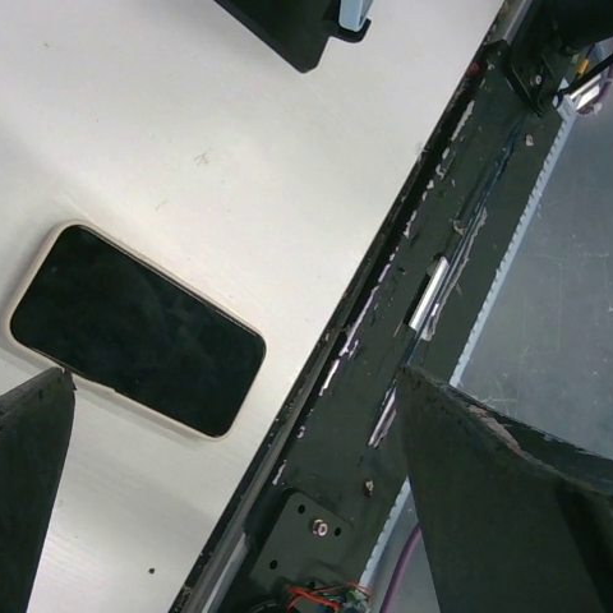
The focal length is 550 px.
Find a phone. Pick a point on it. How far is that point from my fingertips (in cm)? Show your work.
Where the fingertips would meet: pixel (232, 377), depth: about 14.9 cm
Phone: pixel (105, 316), depth: about 29.7 cm
Ahead = object depth - fingertip depth = 29.7 - 14.9 = 14.8 cm
Right of the fingertips: about -7.0 cm
Down from the fingertips: about -1.4 cm
Total distance = sqrt(ahead^2 + right^2 + down^2) = sqrt(14.8^2 + (-7.0)^2 + (-1.4)^2) = 16.4 cm
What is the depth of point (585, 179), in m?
0.570
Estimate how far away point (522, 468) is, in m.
0.082
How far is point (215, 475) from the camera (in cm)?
34.9
